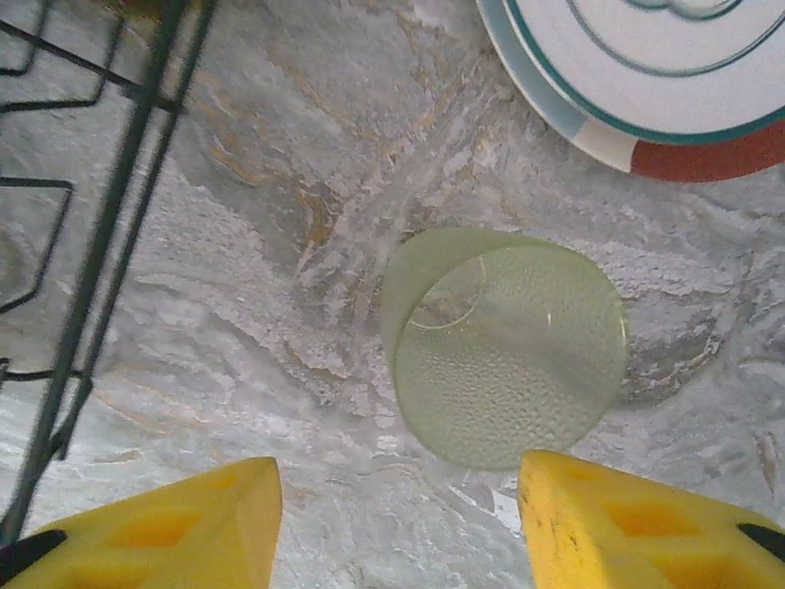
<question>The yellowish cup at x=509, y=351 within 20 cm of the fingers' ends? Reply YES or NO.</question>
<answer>YES</answer>
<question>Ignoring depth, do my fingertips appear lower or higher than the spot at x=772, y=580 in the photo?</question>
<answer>higher</answer>
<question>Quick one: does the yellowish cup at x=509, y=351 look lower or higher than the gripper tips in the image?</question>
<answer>higher</answer>
